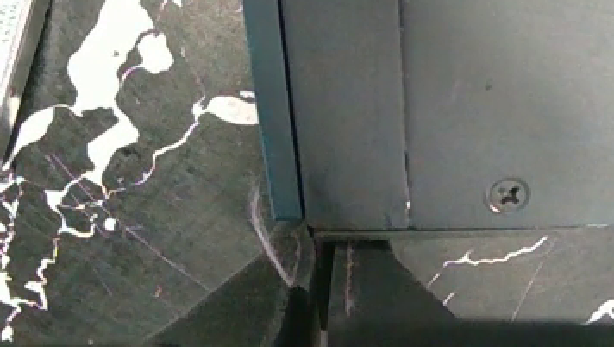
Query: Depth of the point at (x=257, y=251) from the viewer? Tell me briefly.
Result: About 6.8 in from the camera.
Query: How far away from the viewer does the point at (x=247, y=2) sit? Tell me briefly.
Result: It's 3.8 in away.
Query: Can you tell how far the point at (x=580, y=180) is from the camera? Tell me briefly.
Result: Roughly 4.0 in from the viewpoint.
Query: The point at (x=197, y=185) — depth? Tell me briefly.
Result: I'd estimate 6.5 in.
